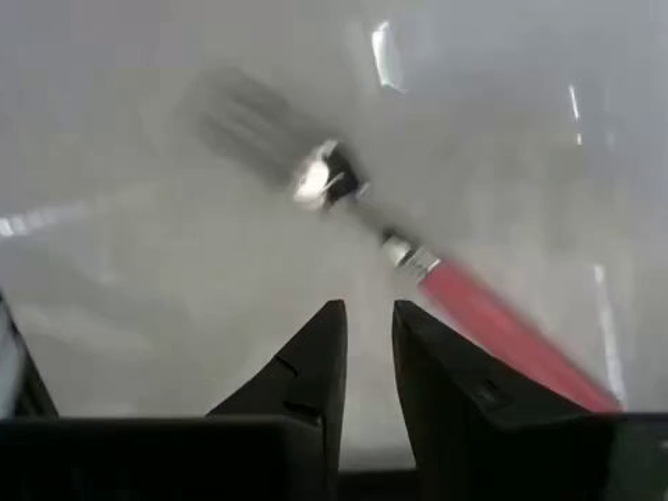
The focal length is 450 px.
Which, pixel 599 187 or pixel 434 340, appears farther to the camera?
pixel 599 187

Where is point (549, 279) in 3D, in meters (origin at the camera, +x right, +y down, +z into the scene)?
(0.107, 0.014, 0.225)

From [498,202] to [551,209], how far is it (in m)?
0.025

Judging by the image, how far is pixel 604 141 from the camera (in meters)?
0.191

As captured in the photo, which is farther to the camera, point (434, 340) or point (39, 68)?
point (39, 68)

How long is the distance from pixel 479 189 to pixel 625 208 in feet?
0.219

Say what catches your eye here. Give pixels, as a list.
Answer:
- fork (451, 284)

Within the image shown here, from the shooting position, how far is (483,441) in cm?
5.7

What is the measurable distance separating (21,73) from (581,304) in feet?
0.931

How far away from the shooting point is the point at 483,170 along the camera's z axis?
0.674 feet

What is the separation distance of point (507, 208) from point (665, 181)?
0.066m

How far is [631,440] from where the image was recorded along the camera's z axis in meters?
0.035

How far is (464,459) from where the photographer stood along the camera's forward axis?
6.4 cm

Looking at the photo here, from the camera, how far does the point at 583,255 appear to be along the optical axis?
21.9 centimetres

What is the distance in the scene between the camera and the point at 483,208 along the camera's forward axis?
215 mm

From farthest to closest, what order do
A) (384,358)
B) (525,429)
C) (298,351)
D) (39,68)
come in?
(384,358) > (39,68) > (298,351) > (525,429)

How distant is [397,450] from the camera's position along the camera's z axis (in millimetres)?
254

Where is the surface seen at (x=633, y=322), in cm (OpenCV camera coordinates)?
(15.1, 3.6, 22.5)
